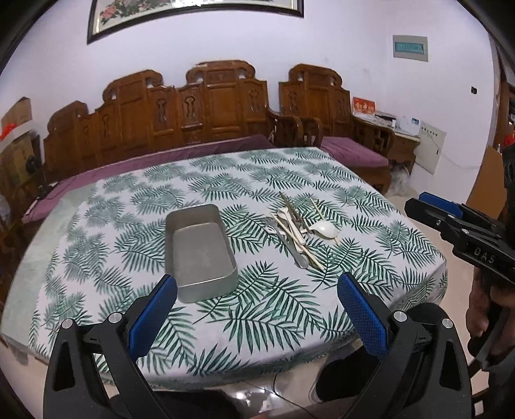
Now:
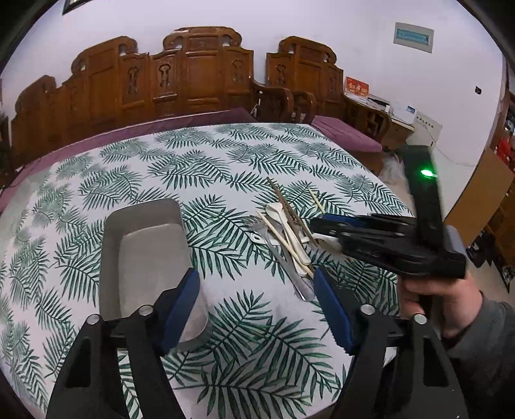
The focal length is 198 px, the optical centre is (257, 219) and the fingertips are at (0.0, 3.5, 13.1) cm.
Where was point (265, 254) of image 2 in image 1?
[275, 240]
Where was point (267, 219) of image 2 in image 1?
[278, 218]
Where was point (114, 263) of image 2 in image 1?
[171, 247]
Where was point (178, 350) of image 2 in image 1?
[214, 296]
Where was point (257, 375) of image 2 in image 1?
[266, 312]
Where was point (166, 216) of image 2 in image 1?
[209, 216]
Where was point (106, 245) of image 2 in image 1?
[167, 235]
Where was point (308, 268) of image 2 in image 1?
[304, 247]
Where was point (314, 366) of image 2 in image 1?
[307, 310]
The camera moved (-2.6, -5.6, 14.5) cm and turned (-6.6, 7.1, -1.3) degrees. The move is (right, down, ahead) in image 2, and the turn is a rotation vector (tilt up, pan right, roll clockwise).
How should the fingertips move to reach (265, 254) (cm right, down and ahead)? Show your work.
In image 1: (275, 240)
Lens distortion: small
With the camera's turn undone = (275, 240) rotated by (6.6, -7.1, 1.3) degrees = (250, 217)
Shift in y = 217 − 254 = -37 px
Pixels from centre = 217 − 219 = -2 px
Depth = (focal length × move down − pixels from centre × move ahead) ÷ shift = (198 × (-5.6) − (-2) × 14.5) ÷ (-37) = (-1108.8 − (-29)) ÷ (-37) = -1079.8 ÷ (-37) = 29.2 cm
Right of the camera ≈ 1.3 cm
Down from the camera ≈ 5.3 cm
Offset = (right, down, depth) − fingertips = (1.3, 5.3, 29.2) − (0.0, 3.5, 13.1) = (1.3, 1.8, 16.1) cm
Is that point where the fingertips would close? no
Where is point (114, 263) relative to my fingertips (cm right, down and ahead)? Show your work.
In image 1: (171, 247)
Lens distortion: too large to triangulate
Depth ≈ 22.8 cm
Right of the camera ≈ -20.8 cm
Down from the camera ≈ 6.4 cm
Offset = (right, down, depth) − fingertips = (-20.8, 6.4, 22.8) − (0.0, 3.5, 13.1) = (-20.8, 2.9, 9.7) cm
Is that point where the fingertips would close? no
